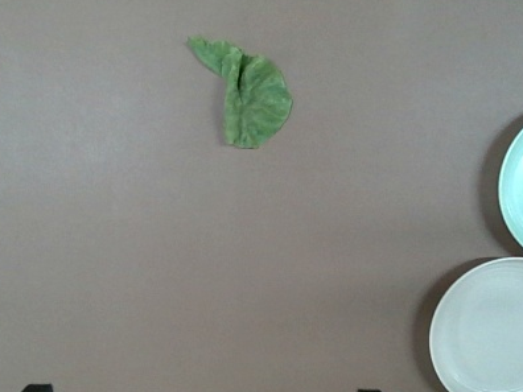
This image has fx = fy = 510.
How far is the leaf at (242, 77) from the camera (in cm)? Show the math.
Real size ≈ 12.1 cm
Edges: (228, 42), (267, 139)
Apparent size = √((267 − 228)² + (139 − 42)²) = 105 px
Distance from the camera = focal length × real size / apparent size = 510 × 12.1 / 105 = 58.8 cm
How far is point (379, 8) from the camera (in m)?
0.597
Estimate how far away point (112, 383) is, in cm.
64.7
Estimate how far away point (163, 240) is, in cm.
62.8
